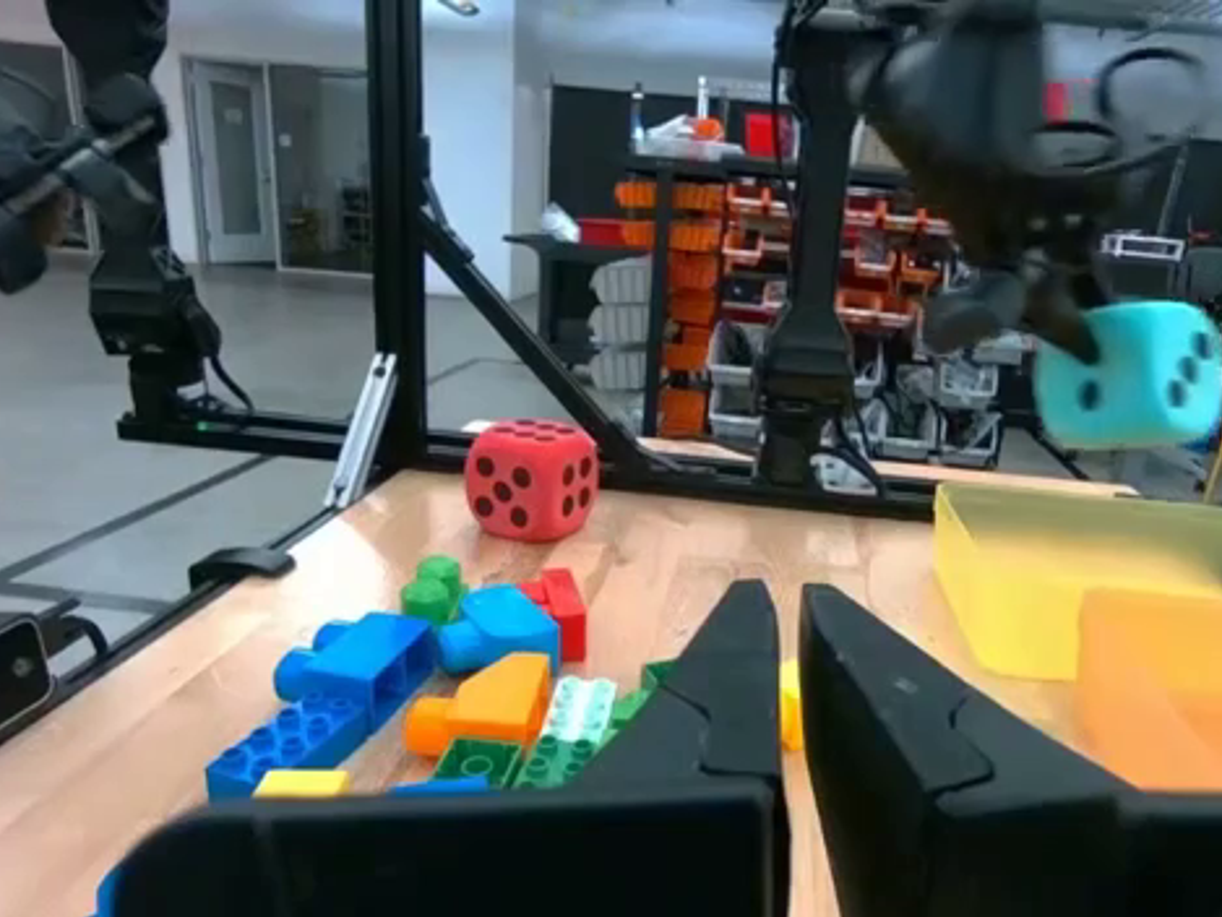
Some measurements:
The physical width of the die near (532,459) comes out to 0.103 m.
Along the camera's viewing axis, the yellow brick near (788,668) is 0.080 m out.
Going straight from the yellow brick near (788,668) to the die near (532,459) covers 0.567 m.
